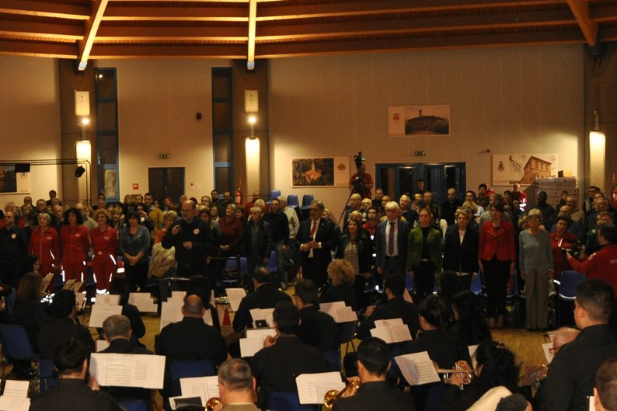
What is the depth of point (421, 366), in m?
6.293
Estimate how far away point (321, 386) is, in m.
5.918
